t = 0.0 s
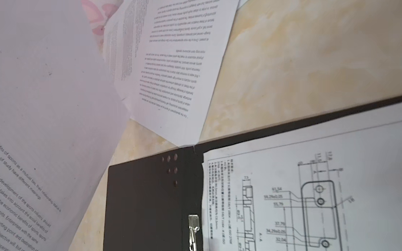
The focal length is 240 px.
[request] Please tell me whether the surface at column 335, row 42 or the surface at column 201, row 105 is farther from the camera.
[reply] the surface at column 201, row 105
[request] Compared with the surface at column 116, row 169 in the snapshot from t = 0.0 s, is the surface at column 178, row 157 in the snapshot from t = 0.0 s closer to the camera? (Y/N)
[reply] Y
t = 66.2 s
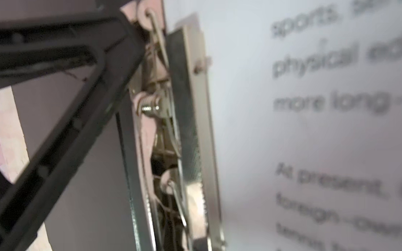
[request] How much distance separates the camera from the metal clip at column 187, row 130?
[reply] 7 cm
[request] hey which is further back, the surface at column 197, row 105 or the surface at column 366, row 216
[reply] the surface at column 197, row 105
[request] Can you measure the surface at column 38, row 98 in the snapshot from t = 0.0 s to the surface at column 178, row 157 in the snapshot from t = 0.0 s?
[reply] 16 cm
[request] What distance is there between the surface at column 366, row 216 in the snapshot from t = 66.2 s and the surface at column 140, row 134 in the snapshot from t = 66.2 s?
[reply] 6 cm
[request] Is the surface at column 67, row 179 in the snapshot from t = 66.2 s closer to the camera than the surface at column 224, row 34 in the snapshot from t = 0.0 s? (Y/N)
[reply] Y
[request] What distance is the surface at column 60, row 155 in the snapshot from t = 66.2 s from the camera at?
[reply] 6 cm
